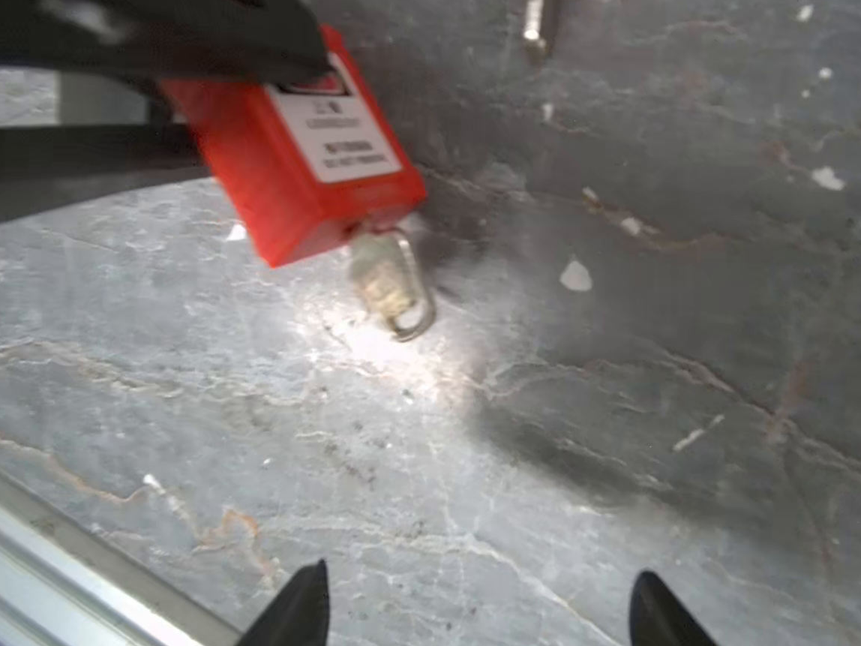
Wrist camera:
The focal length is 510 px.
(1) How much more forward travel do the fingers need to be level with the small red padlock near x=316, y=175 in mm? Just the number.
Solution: 37
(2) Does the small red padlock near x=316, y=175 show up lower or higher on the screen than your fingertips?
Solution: higher
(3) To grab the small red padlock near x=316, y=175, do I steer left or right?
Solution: left
